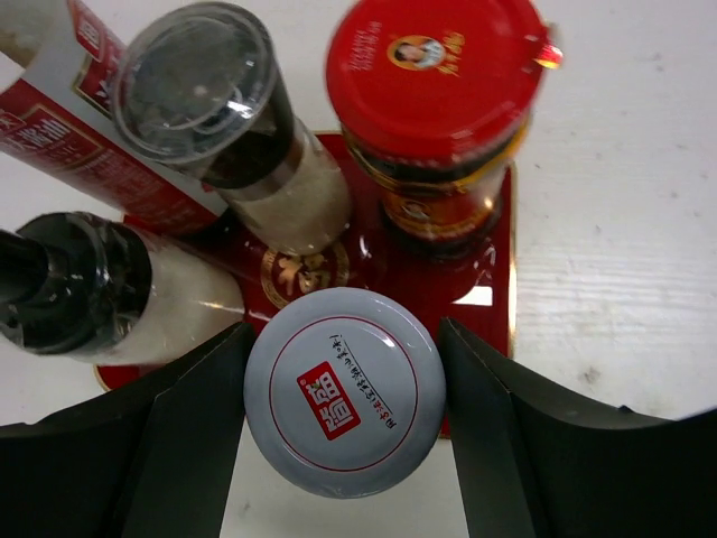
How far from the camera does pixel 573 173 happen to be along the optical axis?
9.88 inches

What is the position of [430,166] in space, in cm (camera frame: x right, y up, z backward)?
(2.1, 3.2, -13.1)

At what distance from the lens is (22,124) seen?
14.7cm

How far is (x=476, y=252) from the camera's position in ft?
0.80

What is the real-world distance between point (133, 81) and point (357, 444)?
0.465ft

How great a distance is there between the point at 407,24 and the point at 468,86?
2.9cm

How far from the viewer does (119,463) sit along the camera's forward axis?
66 millimetres

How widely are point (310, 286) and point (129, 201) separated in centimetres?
10.6

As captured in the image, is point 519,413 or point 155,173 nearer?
point 519,413

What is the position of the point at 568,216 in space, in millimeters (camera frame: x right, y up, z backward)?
(117, 31, -246)

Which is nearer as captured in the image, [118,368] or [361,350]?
[361,350]

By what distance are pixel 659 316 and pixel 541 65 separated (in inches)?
6.65

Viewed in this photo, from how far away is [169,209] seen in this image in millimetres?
224

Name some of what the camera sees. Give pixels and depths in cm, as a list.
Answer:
- white-lidded shaker (337, 392): 13.1 cm

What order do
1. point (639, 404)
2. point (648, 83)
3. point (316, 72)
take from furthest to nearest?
1. point (316, 72)
2. point (648, 83)
3. point (639, 404)

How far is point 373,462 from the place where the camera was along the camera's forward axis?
0.13 metres

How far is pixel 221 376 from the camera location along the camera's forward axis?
0.367 feet

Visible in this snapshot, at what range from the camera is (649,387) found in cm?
21.9
